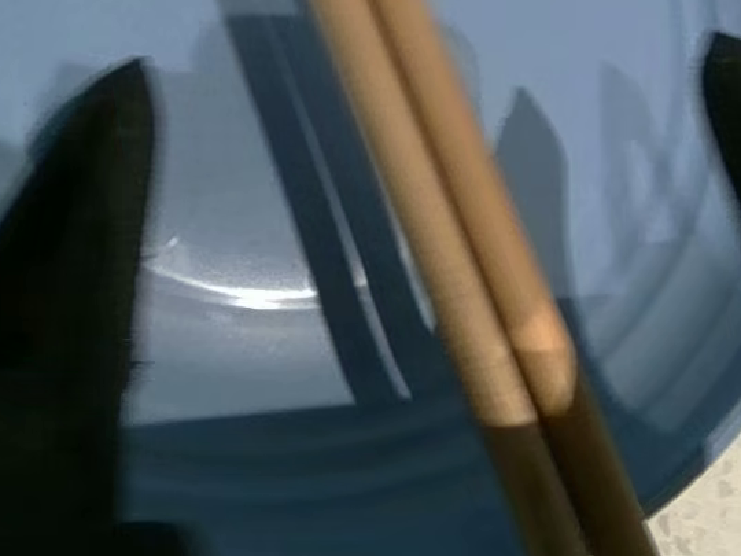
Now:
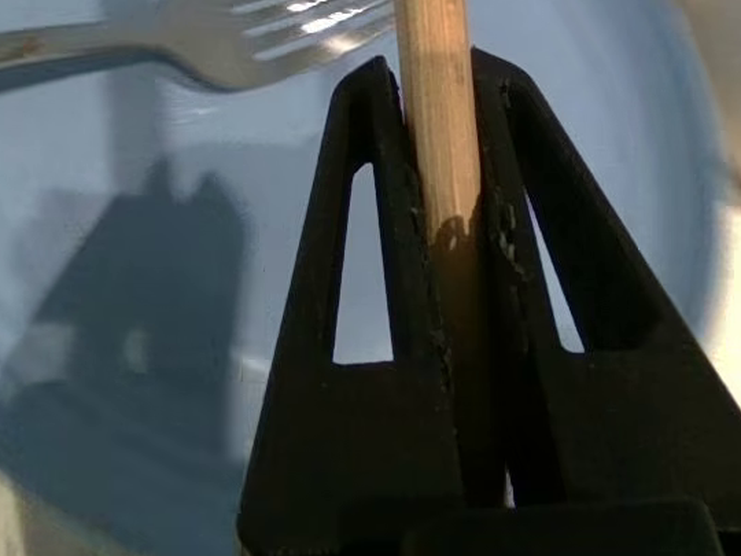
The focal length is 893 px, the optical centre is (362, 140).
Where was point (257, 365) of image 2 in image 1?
[200, 293]
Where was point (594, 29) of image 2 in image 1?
out of view
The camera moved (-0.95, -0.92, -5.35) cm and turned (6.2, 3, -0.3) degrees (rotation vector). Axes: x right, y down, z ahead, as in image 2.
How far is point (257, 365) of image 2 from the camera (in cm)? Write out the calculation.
In image 1: (200, 293)
Lens distortion: small
Without the rotation = (200, 293) rotated by (-6.2, -3, 0.3) degrees = (145, 396)
Parallax in x = 145 − 257 = -112 px
Pixels from centre = 145 − 362 = -217 px
Depth = (focal length × move right − pixels from centre × move ahead) / parallax = (893 × (-0.95) − (-217) × (-5.35)) / (-112) = (-848.35 − 1160.95) / (-112) = -2009.3 / (-112) = 17.9 cm
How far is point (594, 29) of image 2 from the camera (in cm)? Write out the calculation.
In image 1: out of view, so can't triangulate
Depth ≈ 23.6 cm
